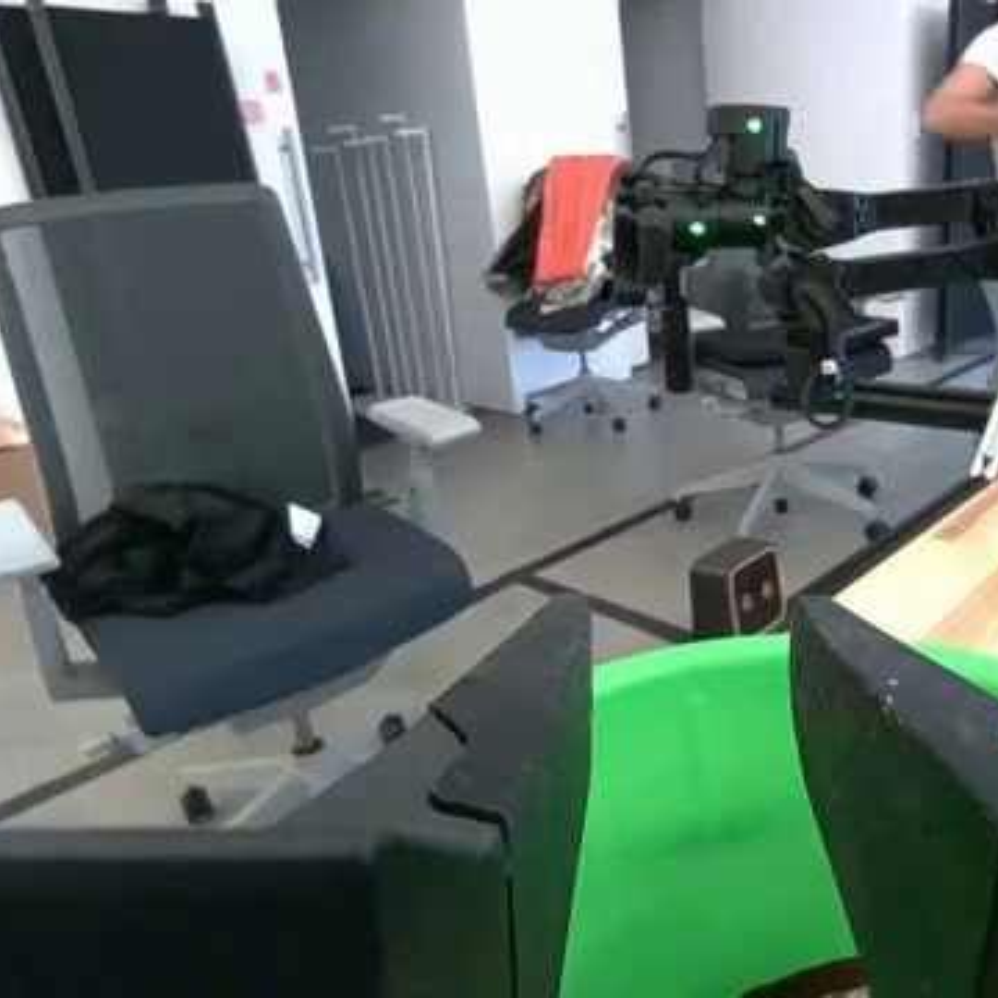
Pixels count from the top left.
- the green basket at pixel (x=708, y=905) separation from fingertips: 143 millimeters
